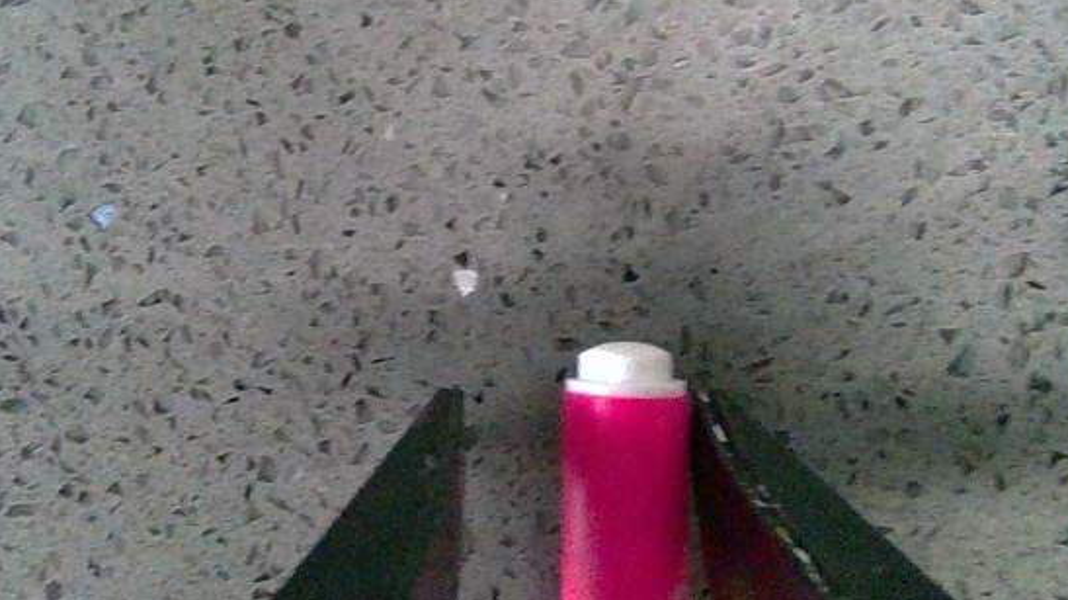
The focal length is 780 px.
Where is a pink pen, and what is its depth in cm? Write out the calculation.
Location: (627, 411)
Edges: (563, 522), (686, 522)
Apparent size = 686 - 563 = 123 px
Physical size ≈ 1.4 cm
Depth = focal length * physical size / apparent size = 780 * 1.4 / 123 = 8.9 cm
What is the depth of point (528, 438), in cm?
10.1
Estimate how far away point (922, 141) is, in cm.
10.1
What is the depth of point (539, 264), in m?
0.10
